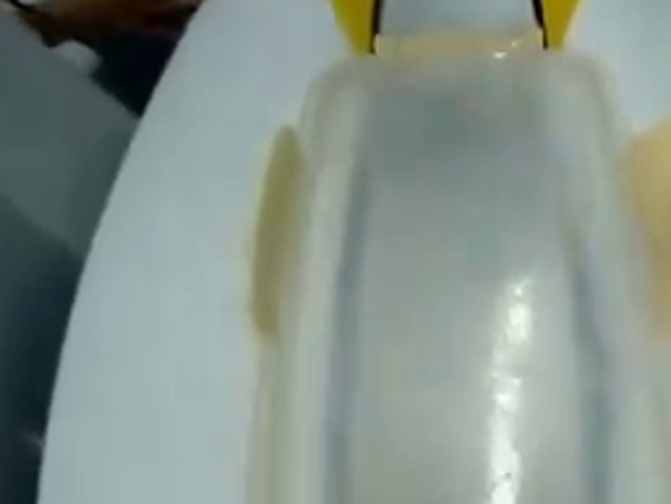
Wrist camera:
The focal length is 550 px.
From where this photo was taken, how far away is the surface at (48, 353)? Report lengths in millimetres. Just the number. 285
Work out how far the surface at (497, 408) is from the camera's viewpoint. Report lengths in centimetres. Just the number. 17.4
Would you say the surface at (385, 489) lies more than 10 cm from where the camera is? Yes
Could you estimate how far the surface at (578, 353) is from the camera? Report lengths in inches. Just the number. 6.9
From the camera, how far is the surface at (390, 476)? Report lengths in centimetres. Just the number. 17.4
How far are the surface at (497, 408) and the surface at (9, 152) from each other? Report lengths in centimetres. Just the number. 30.8
